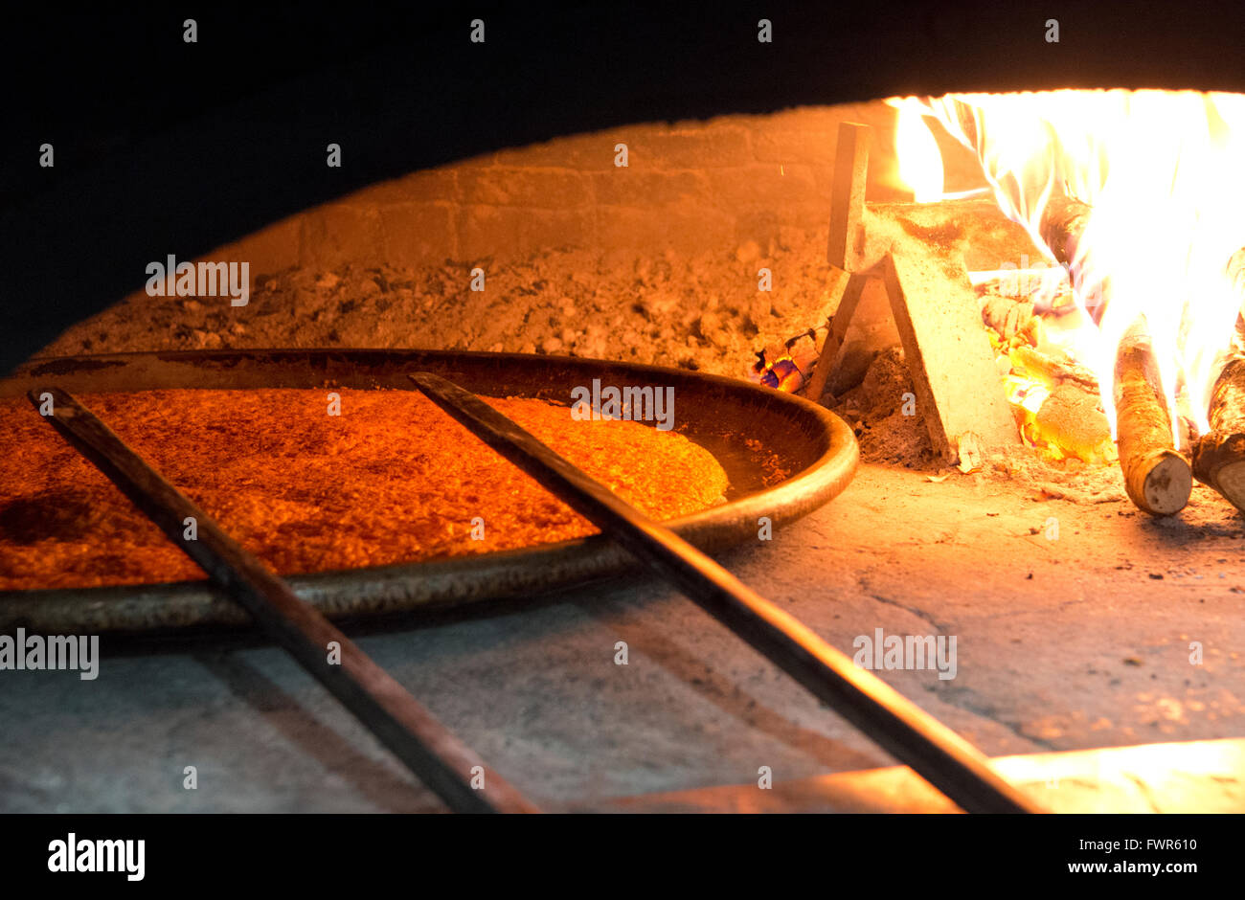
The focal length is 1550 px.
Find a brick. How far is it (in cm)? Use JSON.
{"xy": [569, 152], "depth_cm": 173.8}
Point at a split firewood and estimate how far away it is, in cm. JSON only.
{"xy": [1146, 431], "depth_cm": 122.7}
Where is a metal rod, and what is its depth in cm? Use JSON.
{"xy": [748, 617], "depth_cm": 87.2}
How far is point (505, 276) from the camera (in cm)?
172.3
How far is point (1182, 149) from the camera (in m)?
1.33
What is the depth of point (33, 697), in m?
0.91
